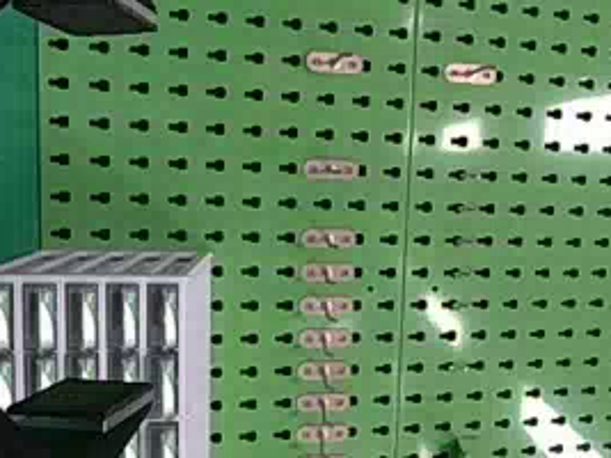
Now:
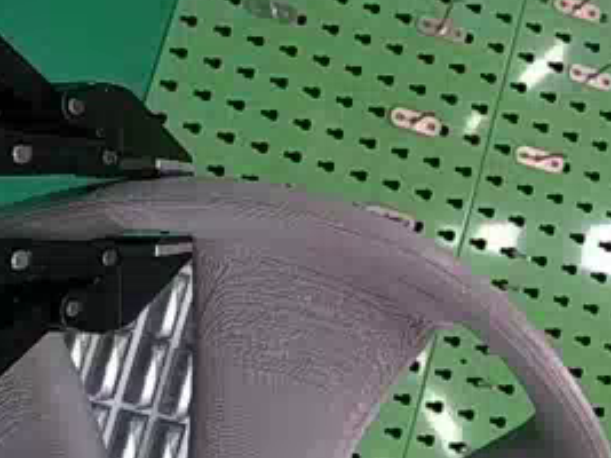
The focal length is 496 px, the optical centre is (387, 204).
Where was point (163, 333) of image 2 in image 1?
[128, 345]
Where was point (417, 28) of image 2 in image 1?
out of view
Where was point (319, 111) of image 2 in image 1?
[230, 74]
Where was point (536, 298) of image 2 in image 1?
[493, 214]
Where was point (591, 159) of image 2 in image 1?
[522, 61]
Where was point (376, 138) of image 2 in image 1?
[298, 90]
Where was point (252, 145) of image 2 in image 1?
[170, 127]
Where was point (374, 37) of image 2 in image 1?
out of view
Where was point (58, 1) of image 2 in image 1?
out of view
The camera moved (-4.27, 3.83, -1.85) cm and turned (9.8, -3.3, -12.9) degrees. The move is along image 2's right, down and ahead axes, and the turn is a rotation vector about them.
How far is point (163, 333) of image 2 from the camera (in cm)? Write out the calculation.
Match in image 1: (128, 345)
Lens distortion: small
With the camera's turn undone = (128, 345) rotated by (-9.8, 3.3, 12.9) degrees = (115, 374)
Shift in x = 115 - 163 = -48 px
Pixels from centre = 115 - 387 = -272 px
Depth = (focal length × move right - pixels from centre × move ahead) / shift = (496 × (-4.27) - (-272) × (-1.85)) / (-48) = (-2117.92 - 503.2) / (-48) = -2621.12 / (-48) = 54.6 cm
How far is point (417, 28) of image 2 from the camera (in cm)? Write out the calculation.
Match in image 1: out of view, so can't triangulate
Depth ≈ 74.2 cm
